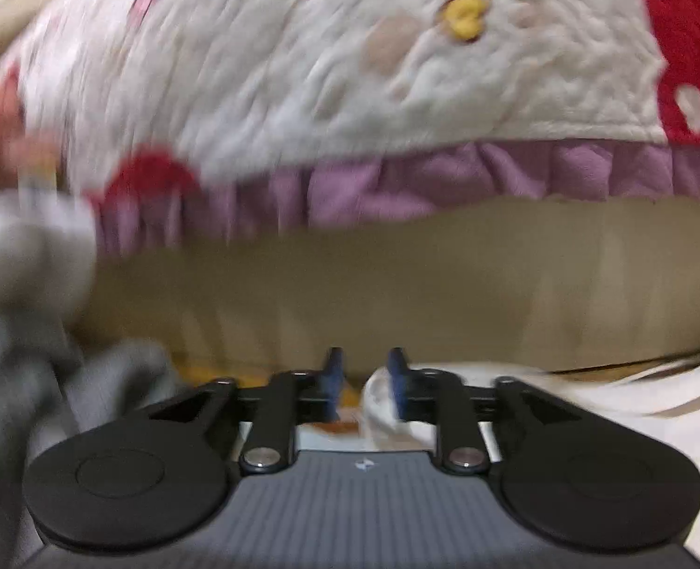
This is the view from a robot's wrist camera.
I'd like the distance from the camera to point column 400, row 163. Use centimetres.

The depth is 22.7 cm.

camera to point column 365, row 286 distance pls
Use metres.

About 0.297 m from the camera.

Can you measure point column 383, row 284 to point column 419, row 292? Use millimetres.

Roughly 31 mm.

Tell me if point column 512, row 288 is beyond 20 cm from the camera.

yes

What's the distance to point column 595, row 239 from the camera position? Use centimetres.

23.9 cm from the camera.

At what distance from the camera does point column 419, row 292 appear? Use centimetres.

The camera is 29.1 cm from point column 419, row 292.

